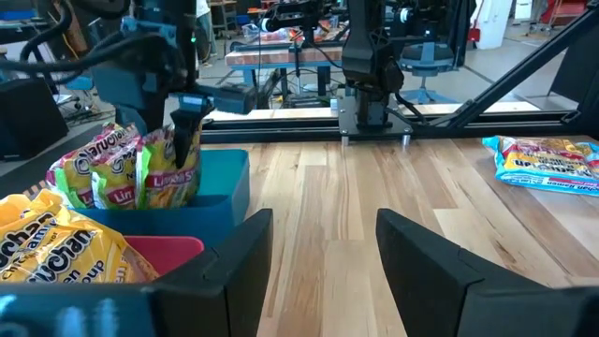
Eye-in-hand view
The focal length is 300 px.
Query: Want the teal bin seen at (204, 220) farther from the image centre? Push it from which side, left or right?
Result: right
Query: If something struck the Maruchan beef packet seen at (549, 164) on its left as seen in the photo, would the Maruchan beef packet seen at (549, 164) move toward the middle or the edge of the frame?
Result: the edge
